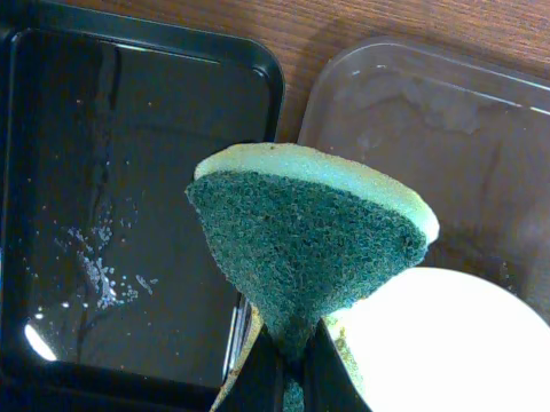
Prompt: How far from the camera would you say the point at [445, 69] is?
[A] 23 centimetres
[B] 87 centimetres
[C] 56 centimetres
[D] 36 centimetres
Response: [A] 23 centimetres

Prompt: What's the depth to the green sponge at [308, 247]?
[A] 25 centimetres
[B] 4 centimetres
[C] 7 centimetres
[D] 14 centimetres
Response: [C] 7 centimetres

Prompt: how far away is the point at [470, 143] from the camera in this shot
[A] 16 centimetres
[B] 35 centimetres
[C] 24 centimetres
[D] 51 centimetres
Response: [C] 24 centimetres

Prompt: Looking at this photo, what's the depth of the point at [83, 343]?
[A] 19 centimetres
[B] 28 centimetres
Response: [B] 28 centimetres

Prompt: How much distance separates the camera from the point at [407, 337]?
[A] 11 centimetres
[B] 26 centimetres
[C] 8 centimetres
[D] 17 centimetres
Response: [B] 26 centimetres

Prompt: am i right that the point at [16, 213] is further from camera than the point at [336, 268]
[A] No
[B] Yes
Response: [B] Yes

Prompt: Can you tell how far the point at [83, 134] is from the camera?
[A] 12 centimetres
[B] 2 centimetres
[C] 25 centimetres
[D] 5 centimetres
Response: [C] 25 centimetres

